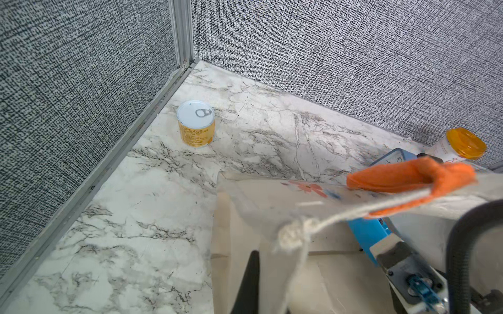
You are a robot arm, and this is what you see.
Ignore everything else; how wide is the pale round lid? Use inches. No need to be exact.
3 inches
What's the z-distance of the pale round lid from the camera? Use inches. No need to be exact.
14 inches
